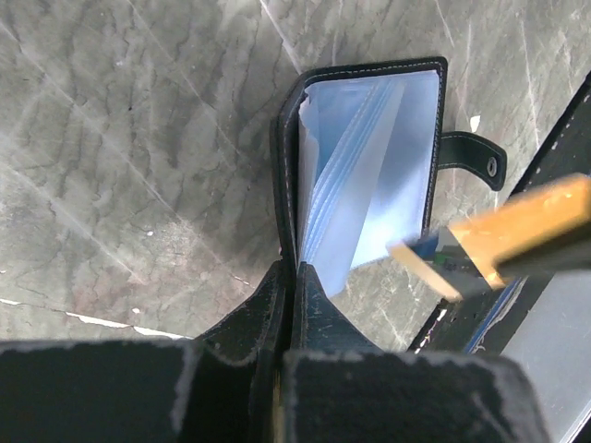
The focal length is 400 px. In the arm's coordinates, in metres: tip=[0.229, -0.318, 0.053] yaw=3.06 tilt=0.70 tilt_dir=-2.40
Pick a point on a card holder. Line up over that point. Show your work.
Card holder: at (361, 149)
Where the gripper would land: (253, 229)
Offset right in the image ≈ 0.046 m
Offset up in the image ≈ 0.035 m
Image right, in the arm's axes = (cos(yaw), sin(yaw)) = (cos(3.06), sin(3.06)) = (-0.997, 0.082)
Image up, in the arm's axes = (-sin(yaw), cos(yaw)) = (-0.082, -0.997)
Move = offset right × image right + offset up × image up = 0.046 × (-0.997, 0.082) + 0.035 × (-0.082, -0.997) = (-0.049, -0.031) m
Goal = tip + move = (0.229, -0.318) + (-0.049, -0.031) = (0.180, -0.349) m
Distance to move = √((-0.049)² + (-0.031)²) = 0.058 m
Lined up to begin with (within 0.02 m)? 0.058 ≥ 0.02, so no
